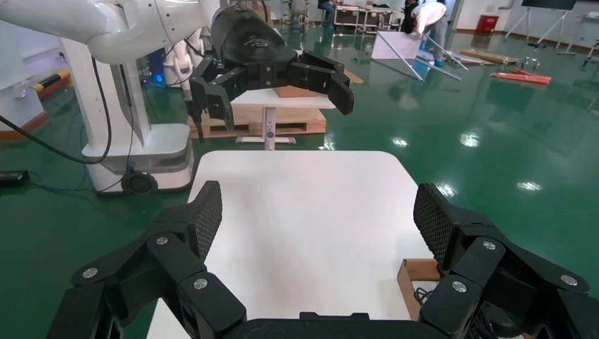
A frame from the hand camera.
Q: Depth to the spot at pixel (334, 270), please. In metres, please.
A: Roughly 0.553 metres from the viewpoint.
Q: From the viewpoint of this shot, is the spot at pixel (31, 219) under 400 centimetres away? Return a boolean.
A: true
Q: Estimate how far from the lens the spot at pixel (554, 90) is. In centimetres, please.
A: The spot at pixel (554, 90) sits about 369.4 centimetres away.
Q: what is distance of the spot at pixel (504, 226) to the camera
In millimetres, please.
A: Roughly 1761 millimetres from the viewpoint.
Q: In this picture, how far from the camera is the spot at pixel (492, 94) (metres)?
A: Close to 3.537 metres.
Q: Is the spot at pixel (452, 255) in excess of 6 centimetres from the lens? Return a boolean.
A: true
